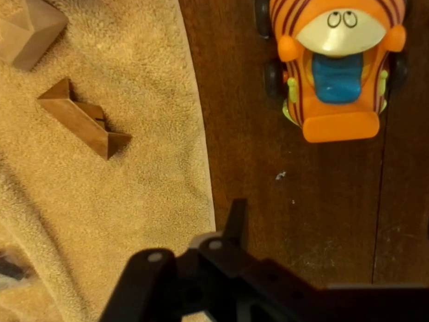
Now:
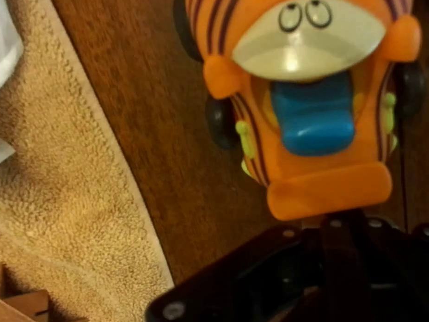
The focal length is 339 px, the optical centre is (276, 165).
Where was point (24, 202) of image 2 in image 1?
[96, 19]
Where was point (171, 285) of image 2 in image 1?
[200, 113]
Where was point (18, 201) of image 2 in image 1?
[91, 16]
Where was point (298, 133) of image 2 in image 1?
moved
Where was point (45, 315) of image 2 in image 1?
[102, 122]
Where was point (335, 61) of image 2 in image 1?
moved
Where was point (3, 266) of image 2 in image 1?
[68, 80]
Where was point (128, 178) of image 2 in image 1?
[177, 12]
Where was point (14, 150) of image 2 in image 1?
out of view
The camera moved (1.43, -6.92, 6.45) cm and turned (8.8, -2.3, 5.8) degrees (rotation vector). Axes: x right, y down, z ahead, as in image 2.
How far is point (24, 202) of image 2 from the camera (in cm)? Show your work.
In image 1: (96, 19)
Lens distortion: small
With the camera's turn undone = (96, 19) rotated by (-8.8, 2.3, -5.8) degrees = (111, 96)
Shift in y = 96 - 202 = -106 px
Pixels from centre = 96 - 165 = -69 px
Depth = (focal length * move down - pixels from centre * move ahead) / shift = (339 * (-6.92) - (-69) * 6.45) / (-106) = (-2345.88 - (-445.05)) / (-106) = -1900.83 / (-106) = 17.9 cm
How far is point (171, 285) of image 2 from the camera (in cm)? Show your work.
In image 1: (200, 113)
Lens distortion: small
With the camera's turn undone = (200, 113) rotated by (-8.8, 2.3, -5.8) degrees = (213, 173)
Shift in y = 173 - 285 = -112 px
Pixels from centre = 173 - 165 = 8 px
Depth = (focal length * move down - pixels from centre * move ahead) / shift = (339 * (-6.92) - 8 * 6.45) / (-112) = (-2345.88 - 51.6) / (-112) = -2397.48 / (-112) = 21.4 cm
